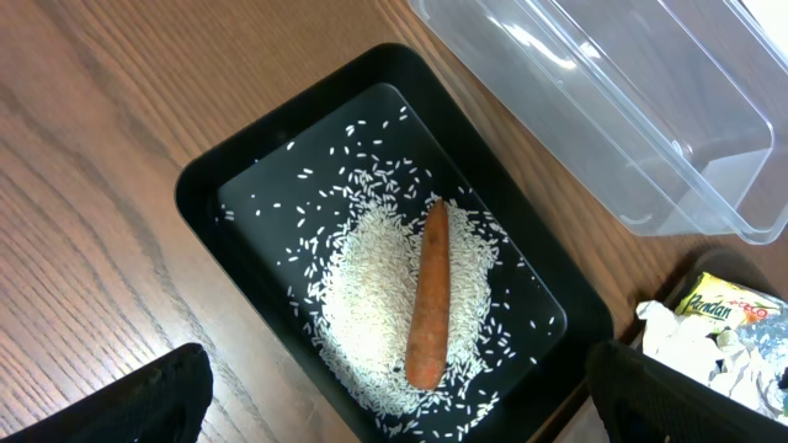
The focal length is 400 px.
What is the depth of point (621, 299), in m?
0.337
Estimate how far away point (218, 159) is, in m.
0.252
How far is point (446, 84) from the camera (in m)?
0.322
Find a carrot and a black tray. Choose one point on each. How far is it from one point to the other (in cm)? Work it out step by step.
Carrot: pixel (427, 339), depth ≈ 26.3 cm
Black tray: pixel (387, 81), depth ≈ 30.4 cm
Offset in the image plane ≈ 18.6 cm
Depth offset = 30.4 − 26.3 = 4.1 cm
Distance = √(offset in the image plane² + depth offset²) = √(18.6² + 4.1²) = 19.0 cm
